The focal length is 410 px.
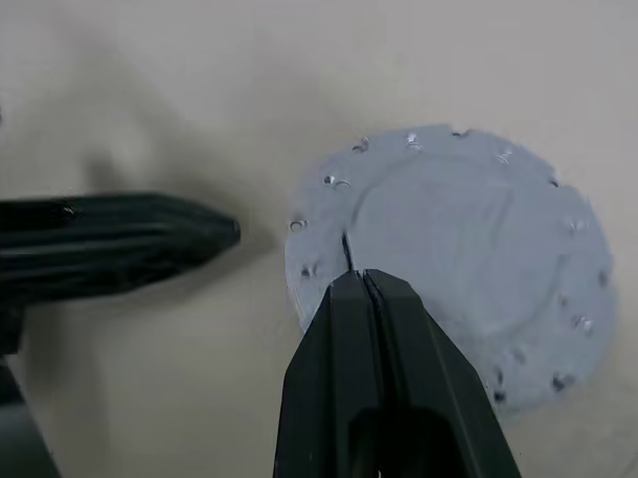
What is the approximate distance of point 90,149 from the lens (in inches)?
7.62

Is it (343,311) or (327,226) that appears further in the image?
(327,226)

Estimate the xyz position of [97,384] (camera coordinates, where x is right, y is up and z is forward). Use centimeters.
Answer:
(-7.4, -4.9, 13.8)

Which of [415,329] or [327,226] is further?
[327,226]

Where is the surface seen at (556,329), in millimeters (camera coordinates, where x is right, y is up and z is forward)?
(61, -23, 107)

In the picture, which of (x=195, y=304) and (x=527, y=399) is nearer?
(x=527, y=399)

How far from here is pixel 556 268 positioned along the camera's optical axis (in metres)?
0.112

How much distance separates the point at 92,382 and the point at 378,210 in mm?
110

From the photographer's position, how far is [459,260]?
111 mm

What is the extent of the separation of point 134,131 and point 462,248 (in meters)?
0.160

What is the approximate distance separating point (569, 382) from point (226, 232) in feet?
0.359

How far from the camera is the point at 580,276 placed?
11.2 cm

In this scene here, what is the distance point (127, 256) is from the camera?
129 millimetres

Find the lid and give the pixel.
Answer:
(465, 249)

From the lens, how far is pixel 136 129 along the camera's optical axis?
19.6cm

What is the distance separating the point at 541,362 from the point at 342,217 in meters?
0.063

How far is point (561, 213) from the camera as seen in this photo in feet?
0.391

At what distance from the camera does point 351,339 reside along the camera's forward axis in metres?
0.067
